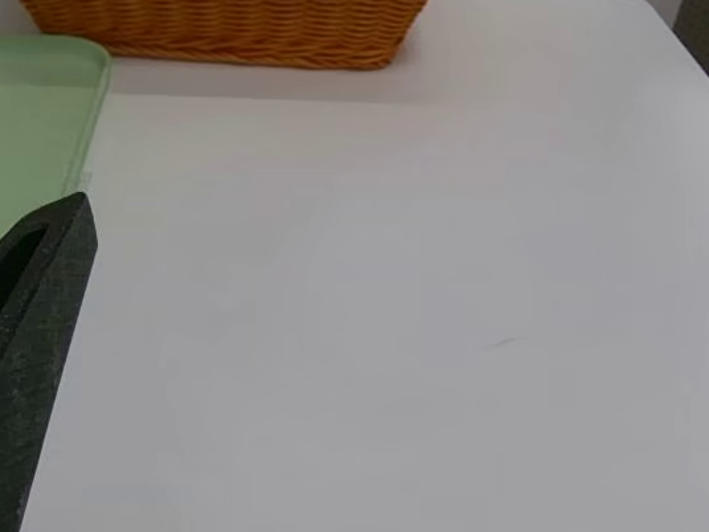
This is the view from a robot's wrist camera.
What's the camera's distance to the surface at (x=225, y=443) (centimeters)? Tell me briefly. The surface at (x=225, y=443) lies at roughly 32.3 centimeters from the camera.
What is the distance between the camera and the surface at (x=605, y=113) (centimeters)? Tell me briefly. The range from the camera to the surface at (x=605, y=113) is 54.9 centimeters.
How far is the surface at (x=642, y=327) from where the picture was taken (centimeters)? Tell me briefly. The surface at (x=642, y=327) sits 39.6 centimeters from the camera.
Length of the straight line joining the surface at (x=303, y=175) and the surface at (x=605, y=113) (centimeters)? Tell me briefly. A string stretched from the surface at (x=303, y=175) to the surface at (x=605, y=113) would measure 21.2 centimeters.
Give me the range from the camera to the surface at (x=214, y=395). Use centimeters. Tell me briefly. From the viewpoint of this photo, the surface at (x=214, y=395) is 34.1 centimeters away.
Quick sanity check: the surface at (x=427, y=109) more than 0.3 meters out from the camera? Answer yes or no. yes
